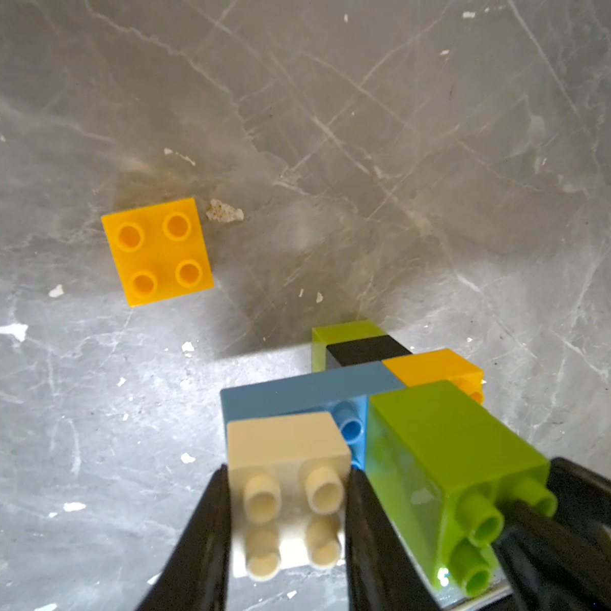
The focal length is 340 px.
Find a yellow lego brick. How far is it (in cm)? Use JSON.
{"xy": [155, 236], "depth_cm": 12.0}
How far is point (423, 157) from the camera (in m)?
0.16
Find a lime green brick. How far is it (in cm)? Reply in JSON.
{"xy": [450, 467], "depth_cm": 8.4}
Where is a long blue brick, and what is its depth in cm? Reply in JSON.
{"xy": [335, 391], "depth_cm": 12.0}
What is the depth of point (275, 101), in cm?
13.5
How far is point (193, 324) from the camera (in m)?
0.15
